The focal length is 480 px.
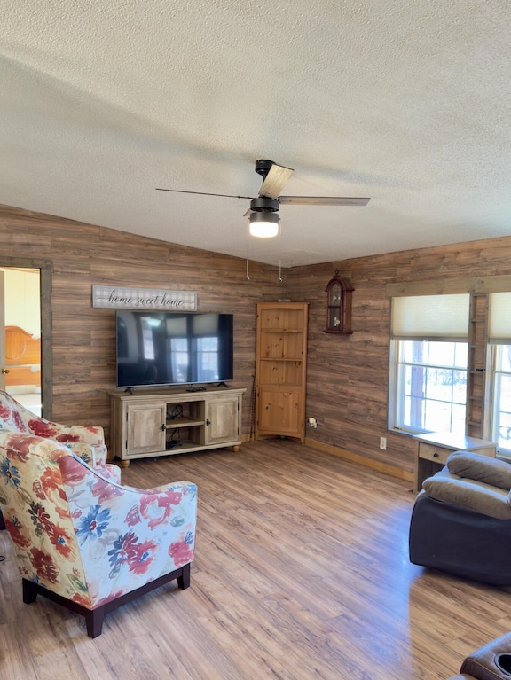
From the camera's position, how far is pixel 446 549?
2.92 metres

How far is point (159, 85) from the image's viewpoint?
2202 mm

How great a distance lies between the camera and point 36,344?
355 inches

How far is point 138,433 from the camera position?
5.18 m

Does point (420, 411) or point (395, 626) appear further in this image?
point (420, 411)

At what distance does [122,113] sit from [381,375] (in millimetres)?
3693

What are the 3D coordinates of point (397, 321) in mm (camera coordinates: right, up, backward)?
(1486, 192, -5035)

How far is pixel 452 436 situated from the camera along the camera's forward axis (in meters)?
4.17

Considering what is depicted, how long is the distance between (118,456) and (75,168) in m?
3.15

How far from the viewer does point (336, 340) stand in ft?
19.0

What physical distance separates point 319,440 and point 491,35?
5026mm

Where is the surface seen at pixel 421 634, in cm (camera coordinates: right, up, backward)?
(84, -149, -241)

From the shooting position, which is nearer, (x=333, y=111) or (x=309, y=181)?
(x=333, y=111)

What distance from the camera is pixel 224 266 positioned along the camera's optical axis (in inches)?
244

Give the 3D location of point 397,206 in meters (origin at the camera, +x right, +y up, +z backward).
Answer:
(1.05, 0.98, -3.57)

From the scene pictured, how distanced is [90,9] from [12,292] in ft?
26.9

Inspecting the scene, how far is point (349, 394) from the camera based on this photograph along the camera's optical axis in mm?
5605

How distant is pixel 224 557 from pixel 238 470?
1.97 meters

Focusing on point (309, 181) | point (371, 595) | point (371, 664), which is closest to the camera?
point (371, 664)

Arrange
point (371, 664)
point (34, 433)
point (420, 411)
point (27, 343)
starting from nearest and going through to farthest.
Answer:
1. point (371, 664)
2. point (34, 433)
3. point (420, 411)
4. point (27, 343)

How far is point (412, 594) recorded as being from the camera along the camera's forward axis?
2791 mm

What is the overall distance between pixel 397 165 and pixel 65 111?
6.08ft
